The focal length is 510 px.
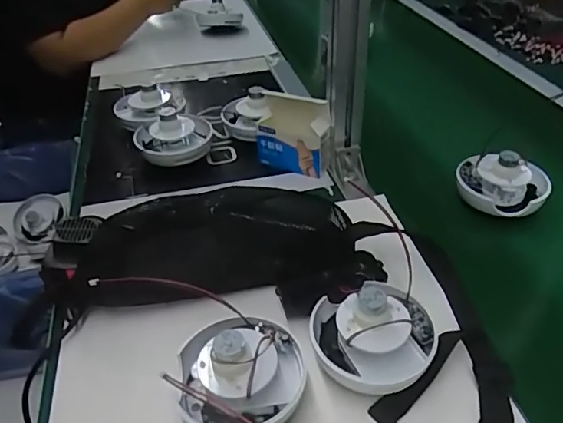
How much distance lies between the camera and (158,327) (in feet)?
1.70

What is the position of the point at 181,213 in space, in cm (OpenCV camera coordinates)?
(-10.5, 0.2, 53.6)

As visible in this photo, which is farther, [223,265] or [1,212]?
[1,212]

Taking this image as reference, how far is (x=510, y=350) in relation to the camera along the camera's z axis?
0.86 meters

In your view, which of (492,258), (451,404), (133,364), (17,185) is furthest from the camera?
(17,185)

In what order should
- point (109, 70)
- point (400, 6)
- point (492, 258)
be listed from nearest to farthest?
point (492, 258), point (109, 70), point (400, 6)

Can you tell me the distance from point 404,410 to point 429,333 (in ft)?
0.22

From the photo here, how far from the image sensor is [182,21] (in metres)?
1.23

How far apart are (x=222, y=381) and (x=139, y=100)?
0.56m

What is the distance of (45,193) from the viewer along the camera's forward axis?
3.810 ft

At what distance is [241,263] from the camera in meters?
0.53

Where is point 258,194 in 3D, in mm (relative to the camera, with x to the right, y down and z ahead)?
(-25, -19, 559)

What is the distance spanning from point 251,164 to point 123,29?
1.938 ft

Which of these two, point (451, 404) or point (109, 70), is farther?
point (109, 70)

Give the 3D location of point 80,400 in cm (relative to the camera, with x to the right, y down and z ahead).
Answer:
(-19.0, 17.8, 49.2)

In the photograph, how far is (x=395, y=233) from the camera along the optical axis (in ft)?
1.72

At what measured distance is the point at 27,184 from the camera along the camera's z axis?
1.16 m

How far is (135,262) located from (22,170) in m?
0.79

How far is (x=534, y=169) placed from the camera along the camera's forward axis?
621 millimetres

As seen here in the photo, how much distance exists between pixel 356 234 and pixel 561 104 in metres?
0.53

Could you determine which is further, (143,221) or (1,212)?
(1,212)

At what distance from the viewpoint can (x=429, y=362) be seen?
422 mm

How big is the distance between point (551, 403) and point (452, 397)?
20.34 inches
